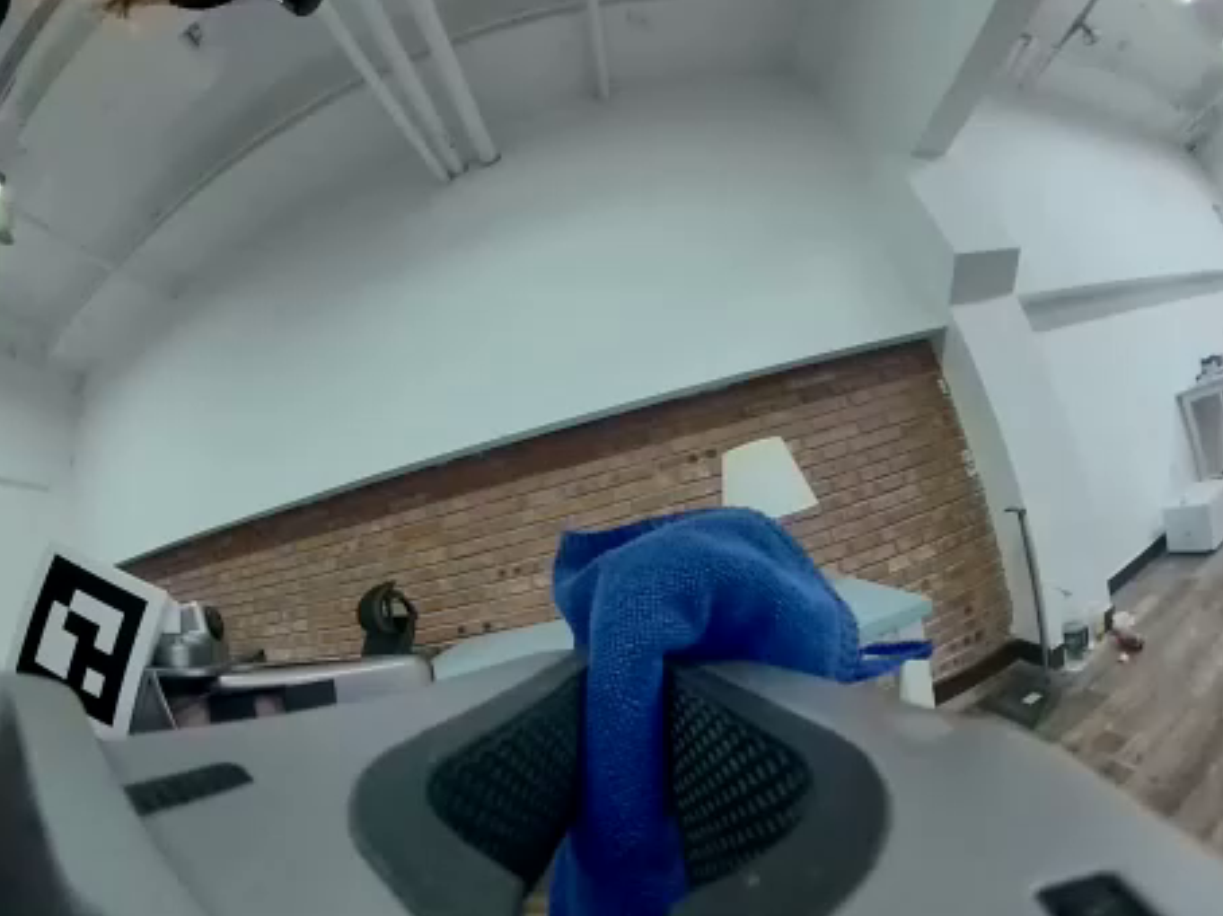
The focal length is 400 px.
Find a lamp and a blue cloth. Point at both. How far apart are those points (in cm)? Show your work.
Lamp: at (761, 472), depth ≈ 84.7 cm
Blue cloth: at (707, 583), depth ≈ 9.8 cm
Difference in the image plane ≈ 27.4 cm
Depth difference = 84.7 - 9.8 = 74.9 cm
Distance = sqrt(difference in the image plane^2 + depth difference^2) = sqrt(27.4^2 + 74.9^2) = 79.8 cm
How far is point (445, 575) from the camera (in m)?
1.483
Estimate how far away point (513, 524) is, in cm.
149.4
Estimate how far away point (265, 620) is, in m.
1.512
